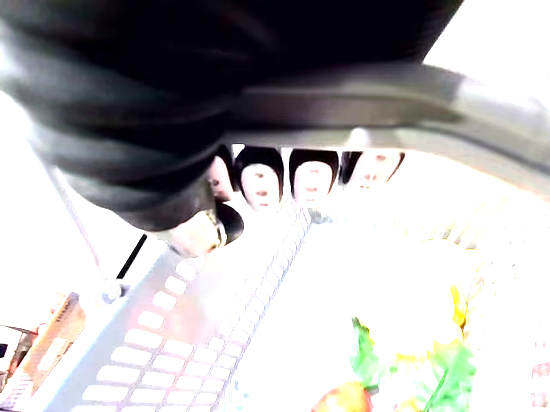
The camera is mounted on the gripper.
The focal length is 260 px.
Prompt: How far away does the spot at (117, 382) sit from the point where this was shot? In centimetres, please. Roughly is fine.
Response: 15

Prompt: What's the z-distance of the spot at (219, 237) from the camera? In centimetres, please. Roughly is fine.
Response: 10

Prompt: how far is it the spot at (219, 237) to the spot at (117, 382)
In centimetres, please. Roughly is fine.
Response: 12

